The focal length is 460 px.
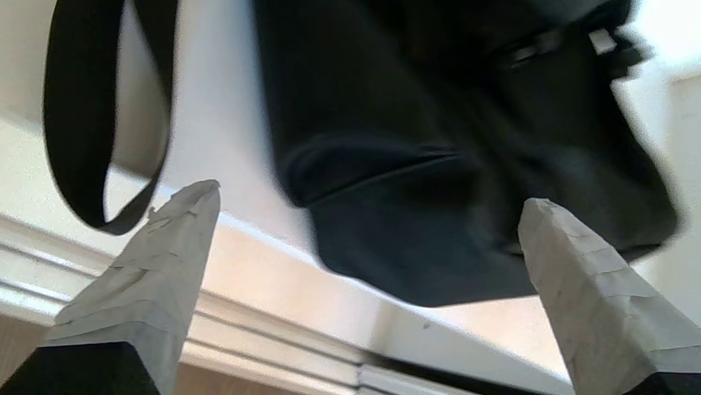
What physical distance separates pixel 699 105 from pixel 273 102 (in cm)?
69.8

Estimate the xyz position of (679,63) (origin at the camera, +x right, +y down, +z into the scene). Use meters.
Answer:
(0.474, -0.193, 0.683)

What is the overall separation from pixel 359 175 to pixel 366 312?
0.74 m

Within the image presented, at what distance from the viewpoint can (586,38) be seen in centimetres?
35.7

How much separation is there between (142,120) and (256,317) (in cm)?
59.3

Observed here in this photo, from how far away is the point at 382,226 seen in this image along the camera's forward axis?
21.8 centimetres

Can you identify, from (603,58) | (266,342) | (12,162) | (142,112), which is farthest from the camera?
(266,342)

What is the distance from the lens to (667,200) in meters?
0.35

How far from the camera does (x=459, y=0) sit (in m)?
0.27

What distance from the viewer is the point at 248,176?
23.2 cm

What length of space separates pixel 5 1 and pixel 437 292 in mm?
229

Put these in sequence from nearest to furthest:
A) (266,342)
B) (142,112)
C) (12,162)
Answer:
(142,112)
(12,162)
(266,342)

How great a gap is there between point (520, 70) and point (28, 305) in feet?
1.98

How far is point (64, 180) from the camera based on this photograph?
168 mm

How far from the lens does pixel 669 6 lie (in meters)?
0.60

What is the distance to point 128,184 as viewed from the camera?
0.20 metres

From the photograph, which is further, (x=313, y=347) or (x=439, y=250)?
(x=313, y=347)

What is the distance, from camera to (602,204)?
30.1cm

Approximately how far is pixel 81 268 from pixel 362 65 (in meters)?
0.55

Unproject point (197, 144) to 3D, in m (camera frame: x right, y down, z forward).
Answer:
(-0.074, -0.026, 0.218)

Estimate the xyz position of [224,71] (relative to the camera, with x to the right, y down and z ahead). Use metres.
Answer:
(-0.064, -0.063, 0.231)

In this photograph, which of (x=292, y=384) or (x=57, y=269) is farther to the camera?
(x=292, y=384)

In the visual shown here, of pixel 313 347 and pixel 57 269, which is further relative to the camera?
pixel 313 347
